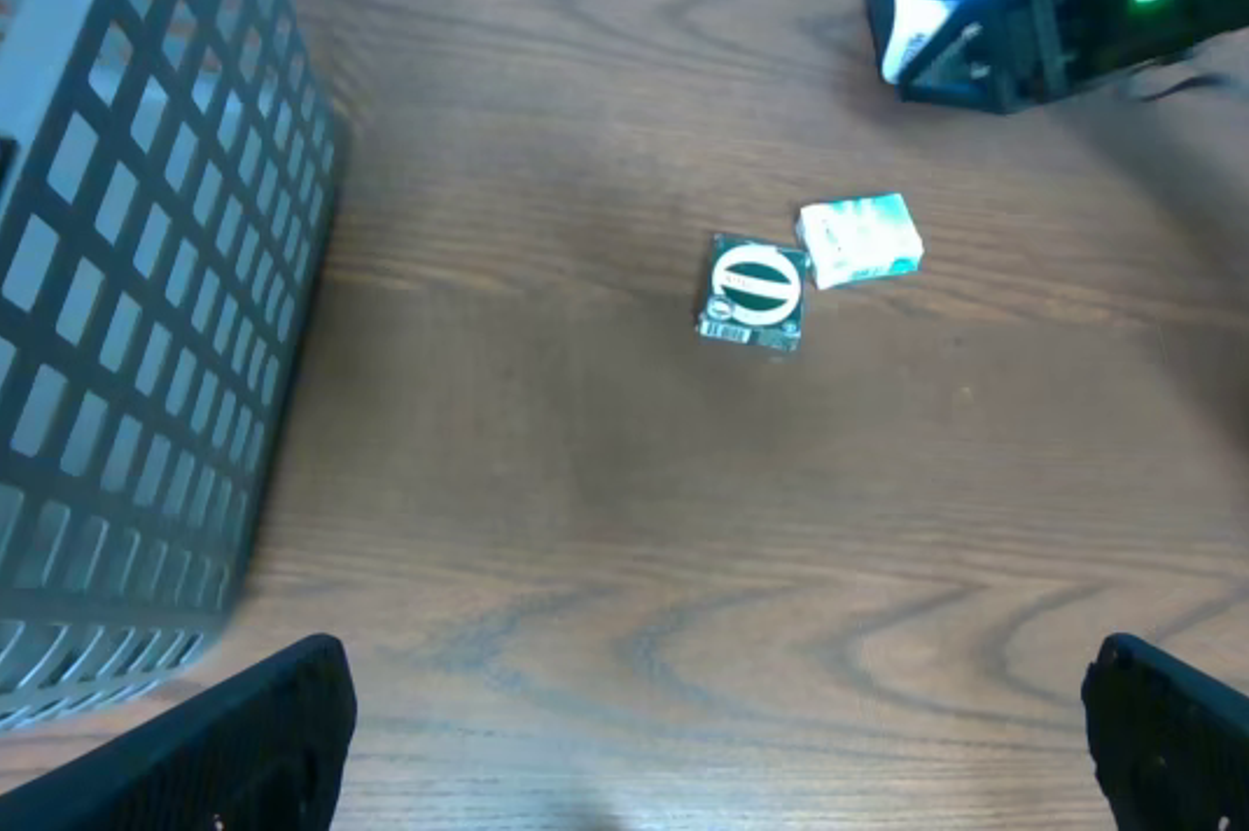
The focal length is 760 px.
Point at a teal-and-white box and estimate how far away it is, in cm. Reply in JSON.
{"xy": [860, 236], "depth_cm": 49.3}
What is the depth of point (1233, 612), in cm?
47.4
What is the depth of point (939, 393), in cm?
49.8
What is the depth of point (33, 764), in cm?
36.5
